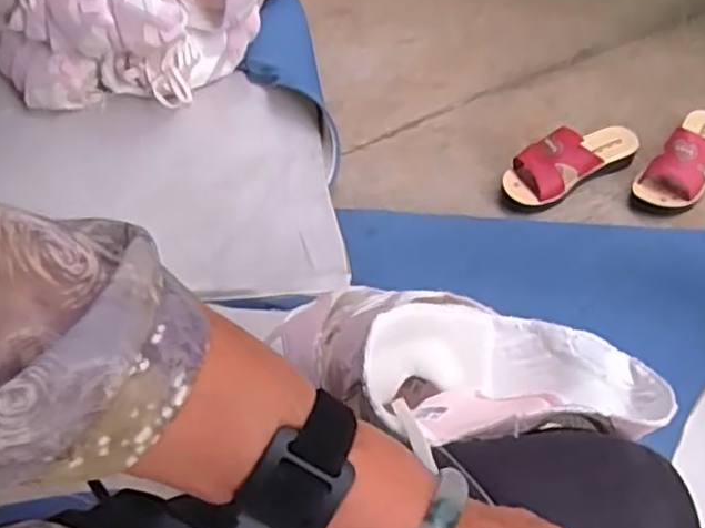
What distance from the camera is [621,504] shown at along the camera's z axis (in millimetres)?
376

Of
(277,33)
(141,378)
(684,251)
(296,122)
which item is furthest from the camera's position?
(277,33)

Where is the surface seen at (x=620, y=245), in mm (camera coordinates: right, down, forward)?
(338, -23, 899)

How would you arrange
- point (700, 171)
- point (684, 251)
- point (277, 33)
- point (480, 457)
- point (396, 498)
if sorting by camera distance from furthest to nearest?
point (277, 33)
point (700, 171)
point (684, 251)
point (480, 457)
point (396, 498)

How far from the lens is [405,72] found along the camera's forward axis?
3.965 ft

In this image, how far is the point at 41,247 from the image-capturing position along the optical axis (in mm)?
269

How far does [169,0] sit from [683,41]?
2.812ft

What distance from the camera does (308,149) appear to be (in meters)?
1.090

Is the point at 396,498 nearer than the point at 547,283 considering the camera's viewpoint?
Yes

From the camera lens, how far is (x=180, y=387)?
0.914ft

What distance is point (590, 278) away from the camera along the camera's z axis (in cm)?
90.2

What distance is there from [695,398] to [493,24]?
0.747 m

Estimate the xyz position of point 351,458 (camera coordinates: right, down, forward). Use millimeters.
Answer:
(0, 77, 296)

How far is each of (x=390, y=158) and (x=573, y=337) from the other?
625mm

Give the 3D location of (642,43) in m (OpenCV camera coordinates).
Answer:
(0.511, -0.388, 1.238)

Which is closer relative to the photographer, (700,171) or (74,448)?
(74,448)

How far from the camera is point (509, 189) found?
101.7 cm

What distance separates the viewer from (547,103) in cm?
113.8

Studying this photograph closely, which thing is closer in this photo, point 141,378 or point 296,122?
point 141,378

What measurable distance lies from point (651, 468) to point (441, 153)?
75.0cm

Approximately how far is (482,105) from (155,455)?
3.145 ft

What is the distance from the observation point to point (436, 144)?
1.108 meters

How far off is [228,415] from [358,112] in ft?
3.055
